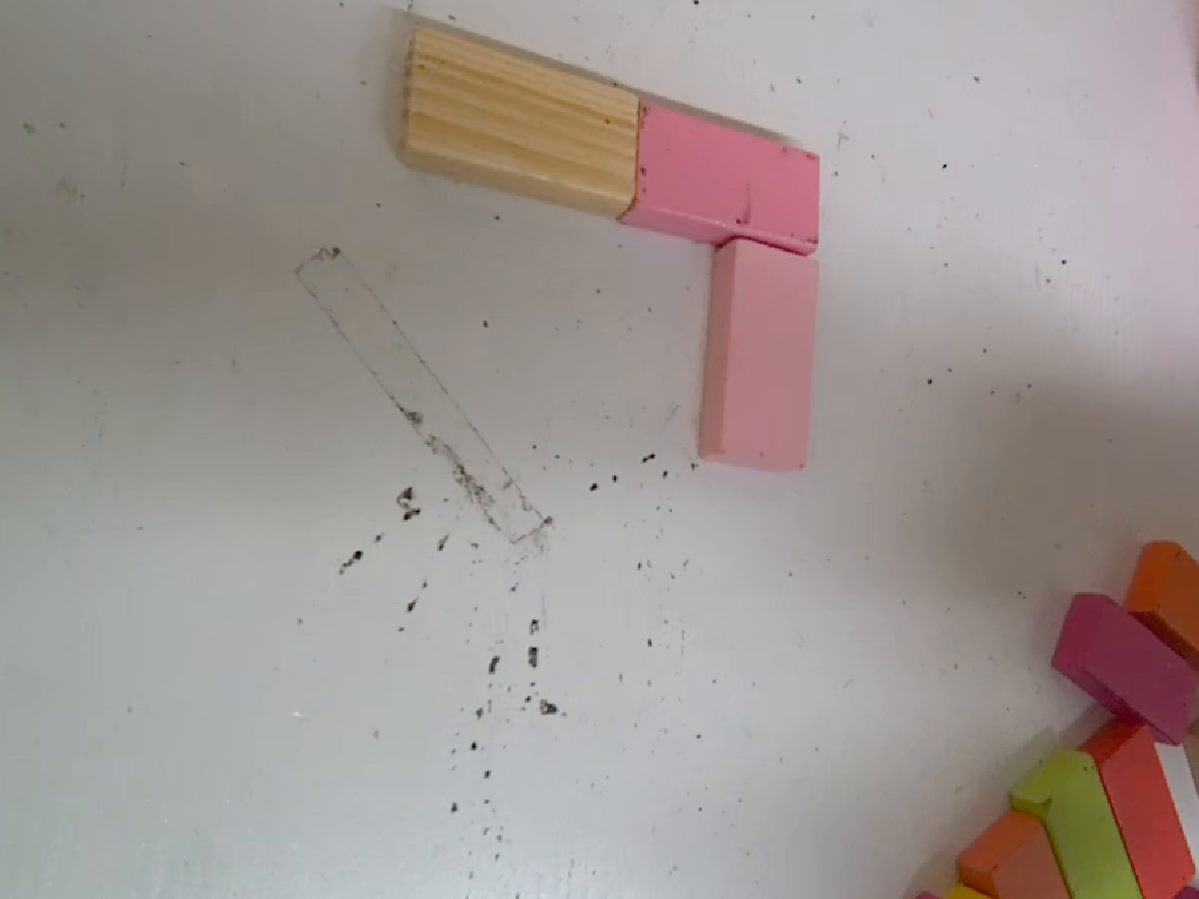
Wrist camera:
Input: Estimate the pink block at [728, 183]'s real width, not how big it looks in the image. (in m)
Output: 0.033 m or so.
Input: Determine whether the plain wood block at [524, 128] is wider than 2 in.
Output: no
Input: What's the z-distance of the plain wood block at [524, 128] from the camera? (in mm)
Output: 231 mm from the camera.
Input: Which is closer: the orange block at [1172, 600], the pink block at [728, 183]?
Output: The pink block is in front.
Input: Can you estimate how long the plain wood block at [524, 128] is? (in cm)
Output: It's 5.9 cm long.
